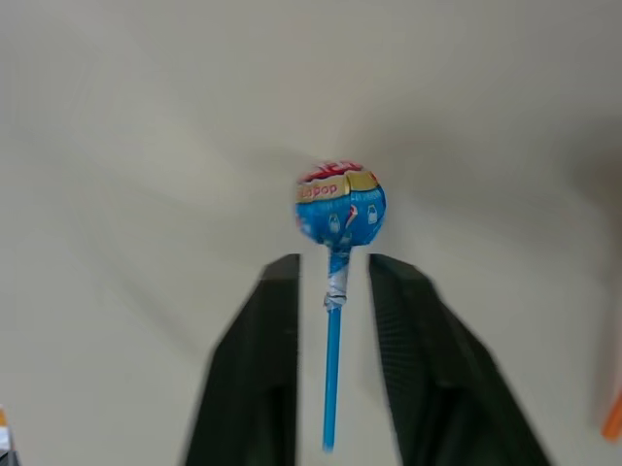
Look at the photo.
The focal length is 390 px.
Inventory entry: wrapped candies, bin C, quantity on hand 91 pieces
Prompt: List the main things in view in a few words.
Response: Lollipop, black gripper fingers, pale surface, partial objects at the edges

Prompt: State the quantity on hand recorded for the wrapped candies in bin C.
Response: The recorded quantity on hand is 91 pieces.

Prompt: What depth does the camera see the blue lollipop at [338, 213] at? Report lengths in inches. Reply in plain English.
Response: The blue lollipop at [338, 213] sits about 3.9 inches away.

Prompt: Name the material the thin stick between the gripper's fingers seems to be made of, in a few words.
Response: Blue plastic

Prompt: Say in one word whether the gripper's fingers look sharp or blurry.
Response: Blurry

